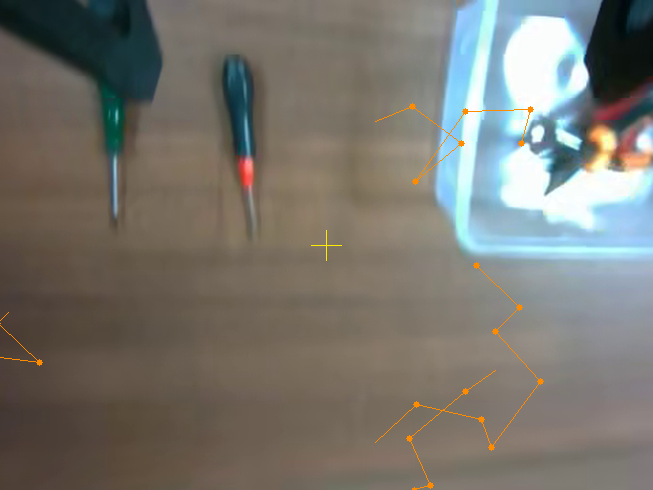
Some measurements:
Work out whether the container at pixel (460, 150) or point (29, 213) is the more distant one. The more distant is point (29, 213).
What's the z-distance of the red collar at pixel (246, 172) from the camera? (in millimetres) I'd say 370 mm.
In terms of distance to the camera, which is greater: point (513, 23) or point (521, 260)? That's point (521, 260).
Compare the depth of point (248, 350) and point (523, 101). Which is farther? Point (248, 350), it's more distant.
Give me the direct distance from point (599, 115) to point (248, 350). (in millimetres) 398 mm
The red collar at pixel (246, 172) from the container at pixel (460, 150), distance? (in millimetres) approx 174 mm
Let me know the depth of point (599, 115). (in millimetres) Point (599, 115) sits about 373 mm away.
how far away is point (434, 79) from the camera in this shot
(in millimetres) Roughly 361 mm from the viewpoint.
